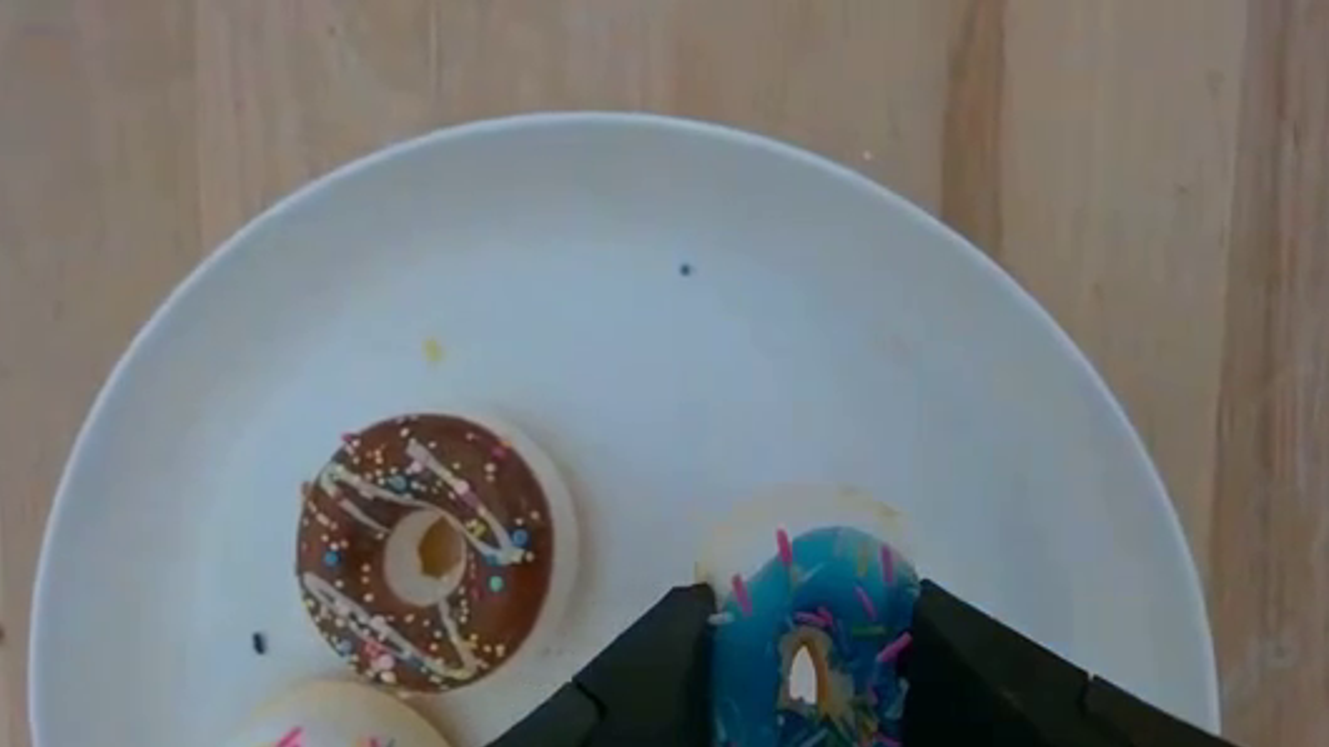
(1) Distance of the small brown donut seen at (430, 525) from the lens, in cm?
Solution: 13.2
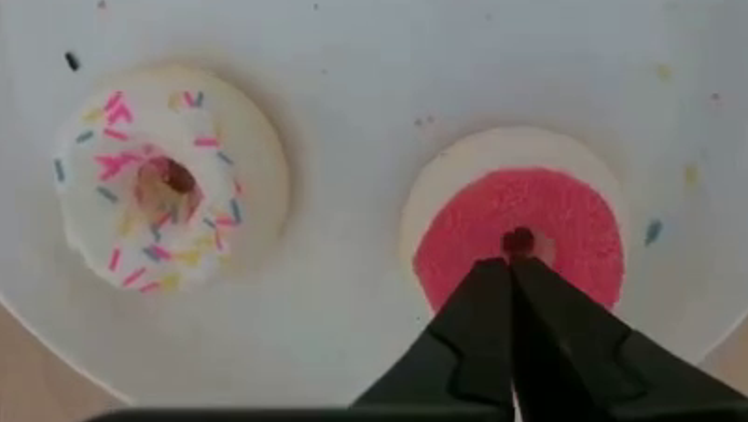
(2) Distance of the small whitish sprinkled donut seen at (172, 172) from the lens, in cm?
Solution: 12.9
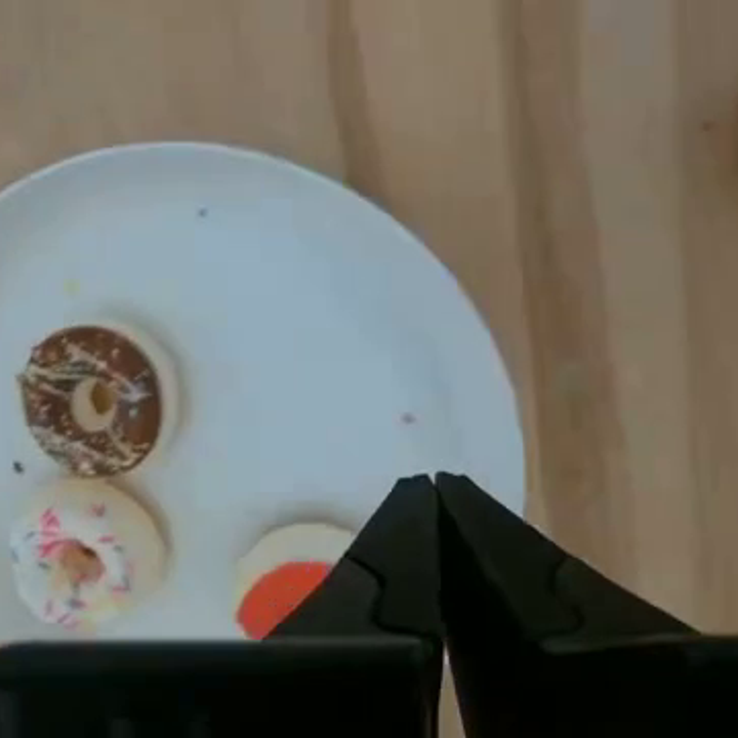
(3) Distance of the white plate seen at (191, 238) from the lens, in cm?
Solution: 19.8
